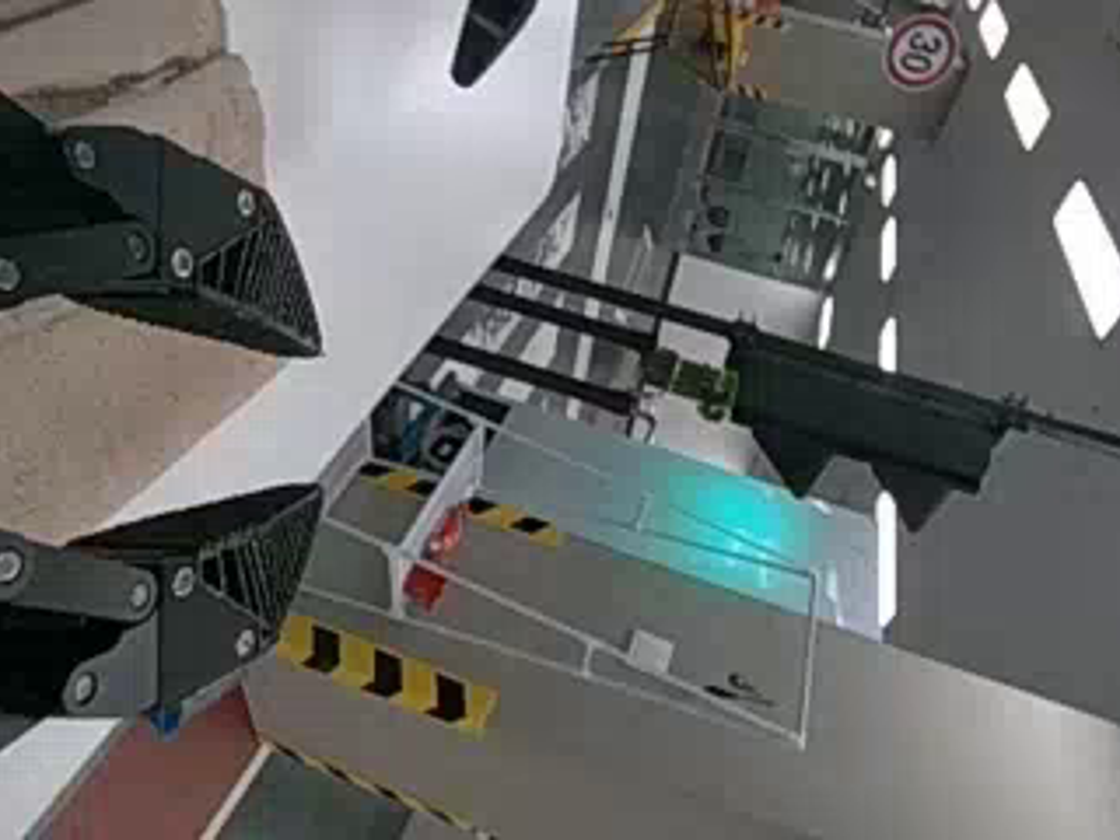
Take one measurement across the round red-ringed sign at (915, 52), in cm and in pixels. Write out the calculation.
Physical size ≈ 52.6 cm
Opposite edges: (887, 52), (957, 52)
Apparent size = 957 - 887 = 70 px
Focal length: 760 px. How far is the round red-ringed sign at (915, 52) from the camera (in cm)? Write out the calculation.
Depth = focal length * physical size / apparent size = 760 * 52.6 / 70 = 571.1 cm
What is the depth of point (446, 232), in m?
0.652
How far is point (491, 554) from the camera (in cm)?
237.8
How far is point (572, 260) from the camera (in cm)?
501.3
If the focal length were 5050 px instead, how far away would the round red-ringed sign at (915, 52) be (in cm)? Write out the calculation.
Depth = focal length * physical size / apparent size = 5050 * 52.6 / 70 = 3794.7 cm
